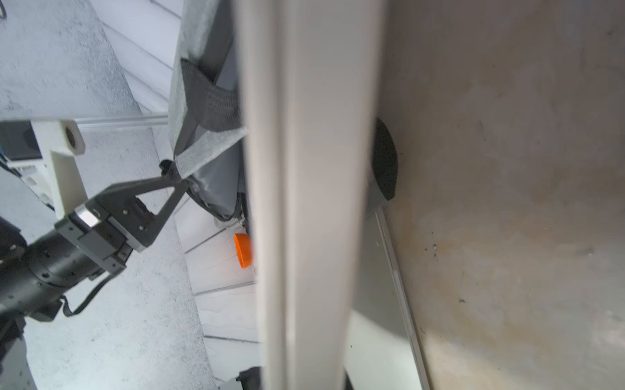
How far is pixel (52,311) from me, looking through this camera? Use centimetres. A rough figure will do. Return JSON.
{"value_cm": 23}
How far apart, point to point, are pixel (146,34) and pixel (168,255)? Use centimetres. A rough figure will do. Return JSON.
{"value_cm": 54}
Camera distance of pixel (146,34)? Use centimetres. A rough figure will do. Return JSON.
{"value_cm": 51}
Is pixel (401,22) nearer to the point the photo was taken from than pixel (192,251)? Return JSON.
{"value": true}
